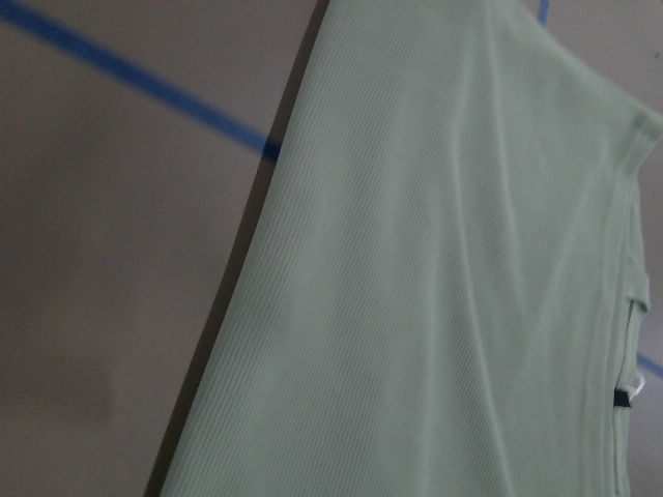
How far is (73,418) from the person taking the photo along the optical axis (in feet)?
0.567

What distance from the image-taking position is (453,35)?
29.6 centimetres

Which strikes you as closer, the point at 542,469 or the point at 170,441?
the point at 170,441

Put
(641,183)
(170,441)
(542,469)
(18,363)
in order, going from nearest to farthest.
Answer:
(18,363) < (170,441) < (542,469) < (641,183)

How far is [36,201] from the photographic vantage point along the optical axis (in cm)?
17.3

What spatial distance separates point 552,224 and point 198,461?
285 mm

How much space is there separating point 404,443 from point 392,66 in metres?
0.203

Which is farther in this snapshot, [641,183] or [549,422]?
[641,183]

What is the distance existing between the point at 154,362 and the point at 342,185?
119 mm

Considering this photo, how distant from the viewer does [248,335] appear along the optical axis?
0.682ft

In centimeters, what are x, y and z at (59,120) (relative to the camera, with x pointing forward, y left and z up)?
(17.8, 10.1, 4.9)

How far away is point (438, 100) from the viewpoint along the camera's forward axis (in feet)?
0.936

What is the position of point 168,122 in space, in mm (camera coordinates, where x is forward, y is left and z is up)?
(201, 68, 54)

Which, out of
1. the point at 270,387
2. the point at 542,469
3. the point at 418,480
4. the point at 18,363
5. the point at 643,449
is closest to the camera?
the point at 18,363

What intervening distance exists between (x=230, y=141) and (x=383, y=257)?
0.096m

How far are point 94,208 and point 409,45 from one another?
0.193 metres

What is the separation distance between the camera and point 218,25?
0.219 metres

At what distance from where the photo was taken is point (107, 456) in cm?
17.8

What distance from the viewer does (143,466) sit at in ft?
0.605

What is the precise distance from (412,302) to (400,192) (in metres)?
0.061

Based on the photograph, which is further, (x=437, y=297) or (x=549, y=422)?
(x=549, y=422)

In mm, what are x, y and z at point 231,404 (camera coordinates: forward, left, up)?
(201, 42, -64)

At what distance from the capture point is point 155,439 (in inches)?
7.39
